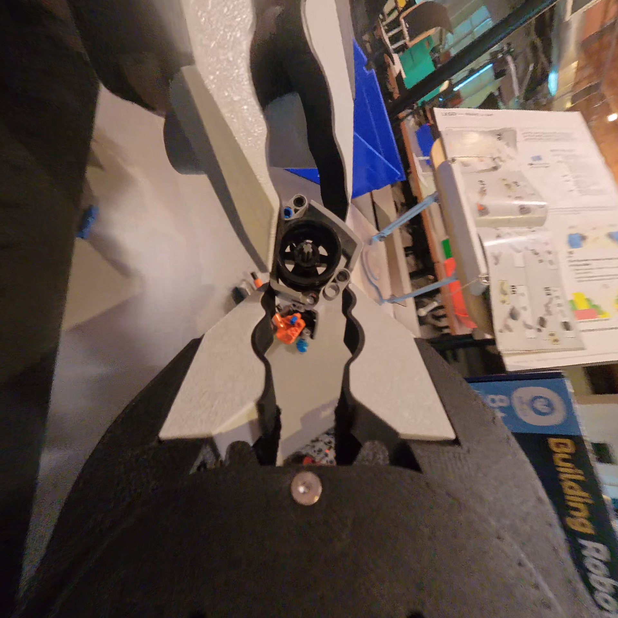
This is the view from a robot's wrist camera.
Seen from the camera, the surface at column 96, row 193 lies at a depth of 17.2 cm.
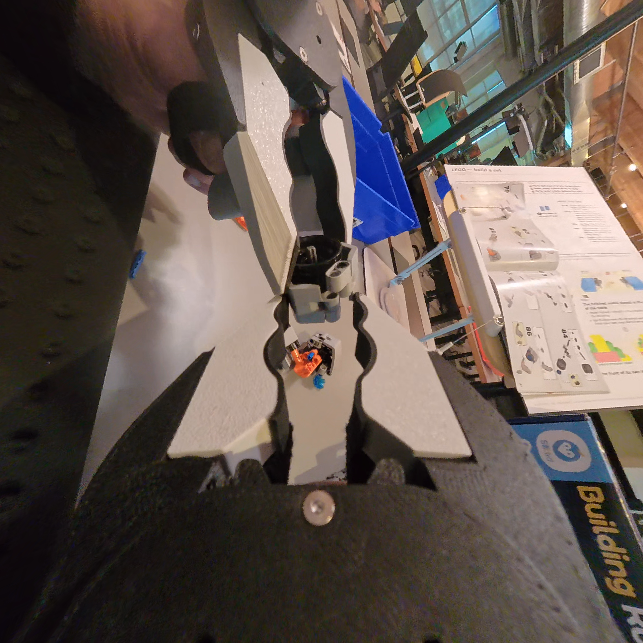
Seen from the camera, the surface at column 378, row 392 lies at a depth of 7.8 cm.
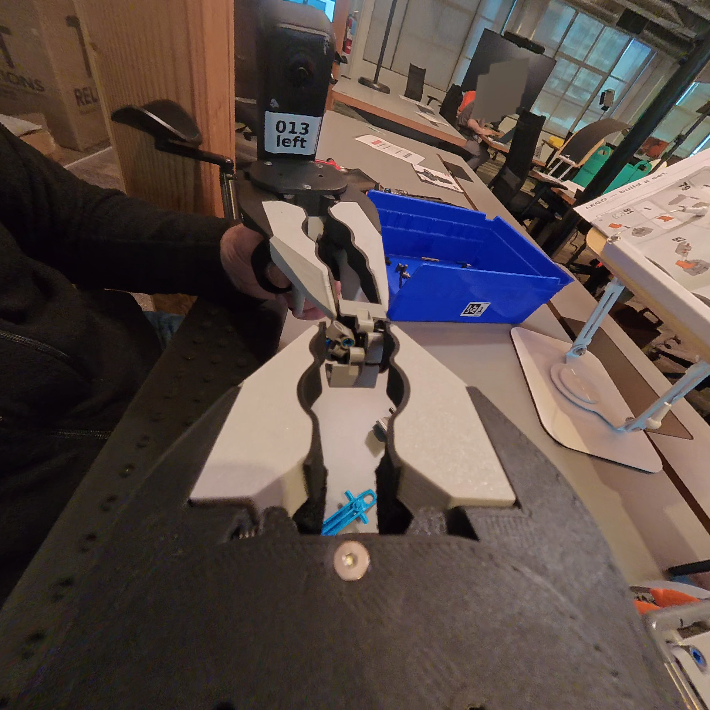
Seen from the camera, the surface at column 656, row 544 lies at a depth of 30.1 cm.
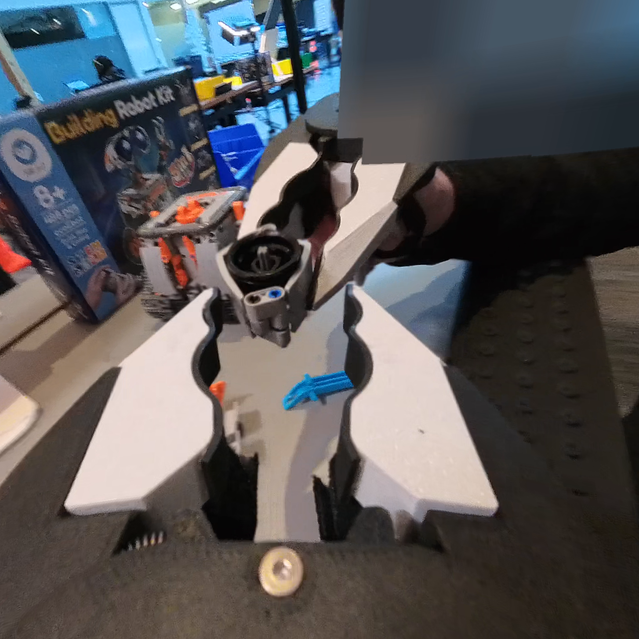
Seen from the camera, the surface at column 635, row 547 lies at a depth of 17.5 cm.
